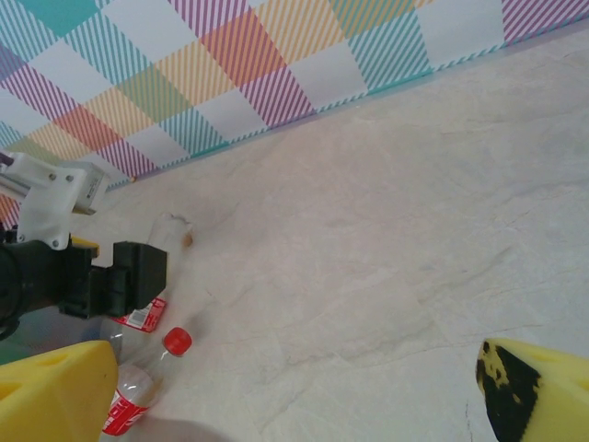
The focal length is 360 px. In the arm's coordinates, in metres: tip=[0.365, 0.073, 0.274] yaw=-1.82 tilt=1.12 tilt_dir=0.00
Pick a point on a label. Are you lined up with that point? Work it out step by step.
Label: at (123, 414)
Where the gripper would land if lowered straight down: (448, 431)
Gap right in the picture ≈ -0.329 m
Gap up in the picture ≈ 0.028 m
Picture right, in the arm's axes = (cos(yaw), sin(yaw)) = (cos(-1.82), sin(-1.82)) = (-0.247, -0.969)
Picture up, in the arm's axes = (-sin(yaw), cos(yaw)) = (0.969, -0.247)
Move = gap right × picture right + gap up × picture up = -0.329 × (-0.247, -0.969) + 0.028 × (0.969, -0.247) = (0.108, 0.312) m
New position = tip + move = (0.365, 0.073) + (0.108, 0.312) = (0.473, 0.385) m
Length of the move = √(0.108² + 0.312²) = 0.330 m
Lined up (within 0.02 m)? 0.330 ≥ 0.02, so no
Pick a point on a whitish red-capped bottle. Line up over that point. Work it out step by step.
Whitish red-capped bottle: at (144, 375)
Where the gripper would land if lowered straight down: (448, 431)
Gap right in the picture ≈ -0.329 m
Gap up in the picture ≈ 0.071 m
Picture right, in the arm's axes = (cos(yaw), sin(yaw)) = (cos(-1.82), sin(-1.82)) = (-0.247, -0.969)
Picture up, in the arm's axes = (-sin(yaw), cos(yaw)) = (0.969, -0.247)
Move = gap right × picture right + gap up × picture up = -0.329 × (-0.247, -0.969) + 0.071 × (0.969, -0.247) = (0.150, 0.301) m
New position = tip + move = (0.365, 0.073) + (0.150, 0.301) = (0.515, 0.374) m
Length of the move = √(0.150² + 0.301²) = 0.336 m
Lined up before the move (within 0.02 m)? 0.336 ≥ 0.02, so no
